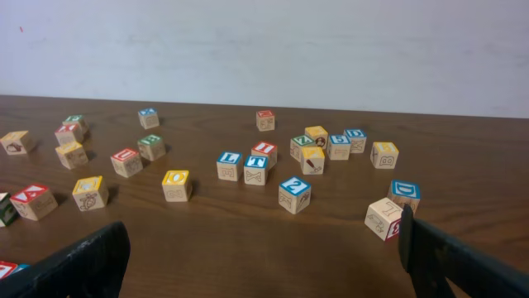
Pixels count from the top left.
Sideways, where's the yellow-faced cube seen at (91, 190) compared to the fingertips?
8.4 in to the left
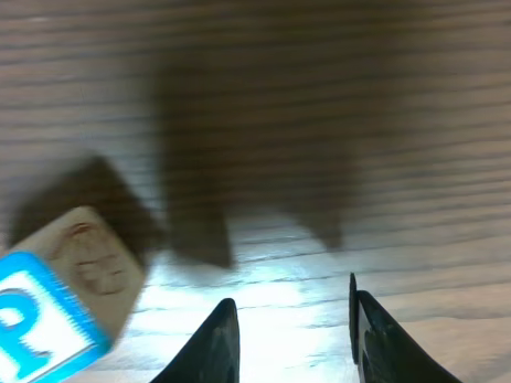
Sideways, where's the cube seen at (22, 337) compared to the fingertips?
2.2 in to the left
